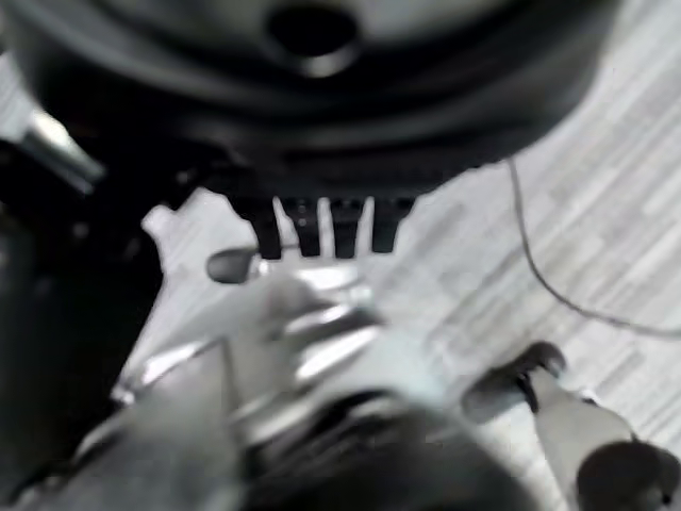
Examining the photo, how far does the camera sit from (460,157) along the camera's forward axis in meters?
0.06

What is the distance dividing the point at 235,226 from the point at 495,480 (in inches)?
25.25

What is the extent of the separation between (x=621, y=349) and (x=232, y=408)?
29.80 inches

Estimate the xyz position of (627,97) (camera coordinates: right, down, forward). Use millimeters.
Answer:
(524, -308, 579)

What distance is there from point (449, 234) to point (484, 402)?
1.029ft

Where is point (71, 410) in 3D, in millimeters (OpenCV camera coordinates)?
(-66, 35, 79)

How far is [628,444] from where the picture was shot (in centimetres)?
29.4

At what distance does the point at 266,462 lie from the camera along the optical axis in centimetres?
10.3

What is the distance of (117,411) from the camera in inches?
4.16

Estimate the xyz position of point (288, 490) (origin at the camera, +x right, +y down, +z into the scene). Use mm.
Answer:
(-15, 65, 93)

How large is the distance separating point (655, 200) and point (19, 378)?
32.99 inches

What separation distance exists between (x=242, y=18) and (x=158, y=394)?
5.34 inches

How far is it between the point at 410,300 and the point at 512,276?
0.20 meters

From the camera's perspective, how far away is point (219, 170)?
64mm

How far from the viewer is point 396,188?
74 mm

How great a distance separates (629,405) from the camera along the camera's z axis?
61.5 cm

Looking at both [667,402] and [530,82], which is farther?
[667,402]

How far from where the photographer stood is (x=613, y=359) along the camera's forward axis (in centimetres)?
60.9

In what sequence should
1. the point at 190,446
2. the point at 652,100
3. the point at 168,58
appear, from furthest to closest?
the point at 652,100 → the point at 190,446 → the point at 168,58

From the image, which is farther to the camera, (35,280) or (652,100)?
(652,100)

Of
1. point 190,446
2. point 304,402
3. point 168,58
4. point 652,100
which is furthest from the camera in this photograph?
point 652,100

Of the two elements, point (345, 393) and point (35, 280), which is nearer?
point (35, 280)

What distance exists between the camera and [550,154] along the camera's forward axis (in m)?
0.60
